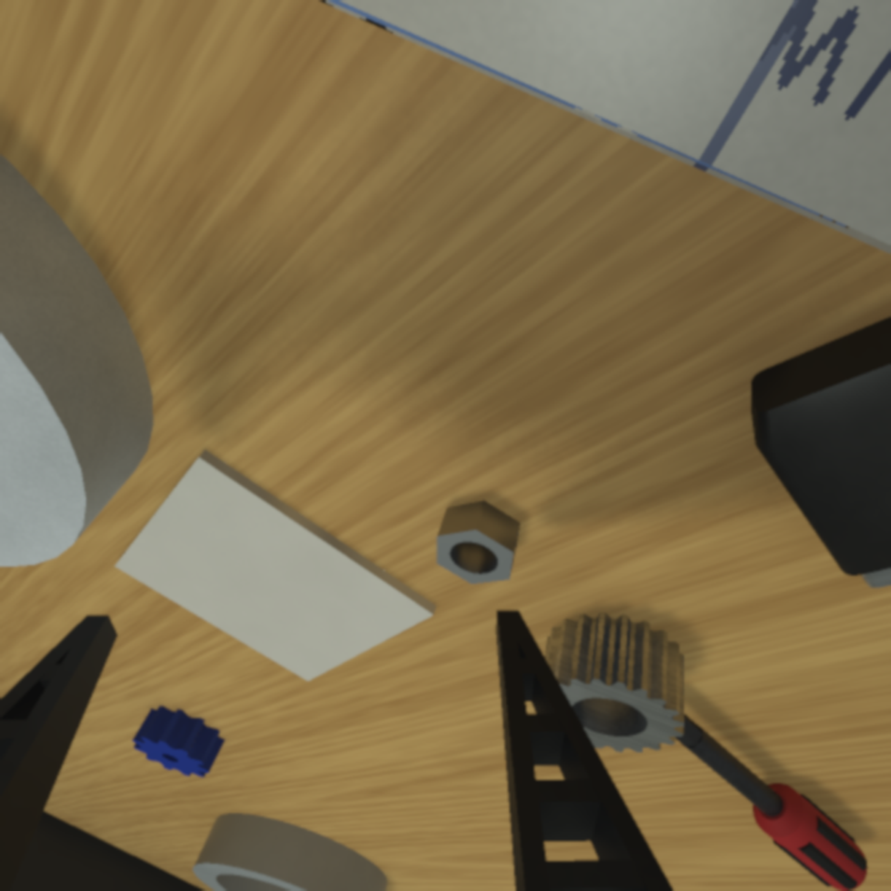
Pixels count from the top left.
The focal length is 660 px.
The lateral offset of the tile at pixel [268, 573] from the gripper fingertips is 0.02 metres to the left.
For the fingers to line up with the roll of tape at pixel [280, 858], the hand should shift 0.05 metres to the left.
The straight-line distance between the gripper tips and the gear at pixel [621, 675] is 0.07 metres.
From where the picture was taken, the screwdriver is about 0.18 metres away.
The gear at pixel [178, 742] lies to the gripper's left.
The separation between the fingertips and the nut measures 0.04 metres.
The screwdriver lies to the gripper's right.
